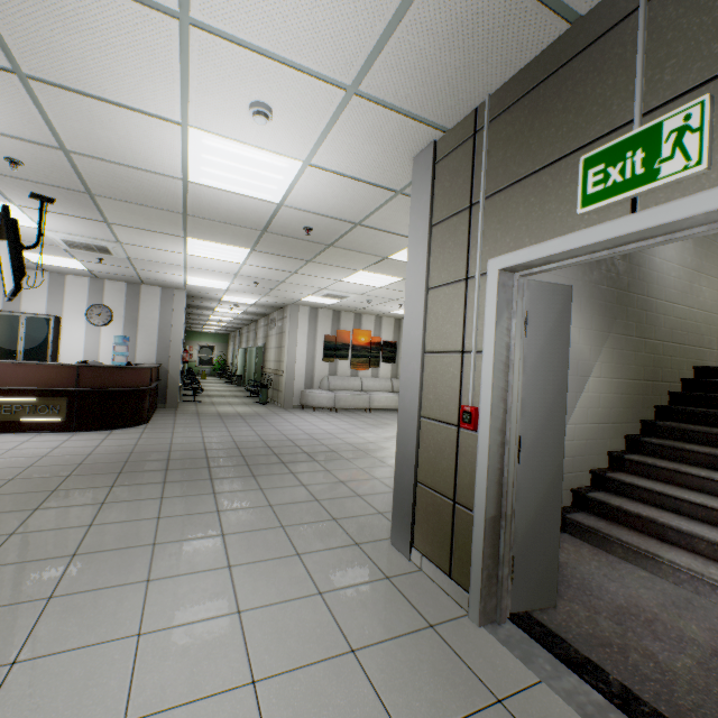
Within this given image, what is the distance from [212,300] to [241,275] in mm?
4177

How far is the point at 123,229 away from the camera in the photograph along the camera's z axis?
5.36 metres

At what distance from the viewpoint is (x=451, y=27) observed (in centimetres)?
190

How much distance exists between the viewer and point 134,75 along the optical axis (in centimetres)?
237

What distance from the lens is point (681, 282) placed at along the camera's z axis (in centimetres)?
463

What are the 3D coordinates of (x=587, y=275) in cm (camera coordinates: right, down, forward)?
(241, -88, 379)

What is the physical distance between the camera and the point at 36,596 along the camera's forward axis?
6.95 ft

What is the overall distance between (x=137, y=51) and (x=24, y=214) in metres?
4.38

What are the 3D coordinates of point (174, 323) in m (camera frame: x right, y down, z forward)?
(-5.10, -0.98, 9.91)

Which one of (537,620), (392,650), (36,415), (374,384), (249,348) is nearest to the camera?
(392,650)

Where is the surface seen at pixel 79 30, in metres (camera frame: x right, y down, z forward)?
(-1.61, -1.88, 2.06)

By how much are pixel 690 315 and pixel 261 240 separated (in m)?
6.03

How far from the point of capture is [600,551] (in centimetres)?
311

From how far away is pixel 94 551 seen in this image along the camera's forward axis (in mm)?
2627

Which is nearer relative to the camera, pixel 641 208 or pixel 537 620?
pixel 641 208

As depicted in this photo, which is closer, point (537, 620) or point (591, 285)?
point (537, 620)

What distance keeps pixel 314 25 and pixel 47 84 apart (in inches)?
79.2

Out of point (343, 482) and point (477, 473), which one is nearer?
point (477, 473)

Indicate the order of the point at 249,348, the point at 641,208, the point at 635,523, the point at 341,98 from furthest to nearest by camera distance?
the point at 249,348 → the point at 635,523 → the point at 341,98 → the point at 641,208

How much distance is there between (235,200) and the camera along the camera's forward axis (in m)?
4.13

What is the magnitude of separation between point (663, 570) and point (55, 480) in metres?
5.82

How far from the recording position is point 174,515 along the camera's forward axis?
130 inches

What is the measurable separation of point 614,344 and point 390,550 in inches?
130
